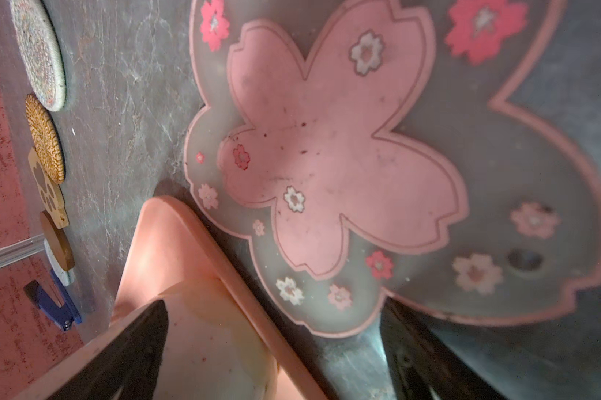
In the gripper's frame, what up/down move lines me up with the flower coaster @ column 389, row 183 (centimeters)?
It's 5 cm up in the gripper's frame.
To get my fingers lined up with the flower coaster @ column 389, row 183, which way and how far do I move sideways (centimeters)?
I'd say 4 cm right.
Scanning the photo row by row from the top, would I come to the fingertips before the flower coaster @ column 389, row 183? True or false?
False.
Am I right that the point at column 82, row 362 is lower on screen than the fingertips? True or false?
True.
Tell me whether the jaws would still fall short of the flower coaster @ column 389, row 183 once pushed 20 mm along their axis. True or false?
false
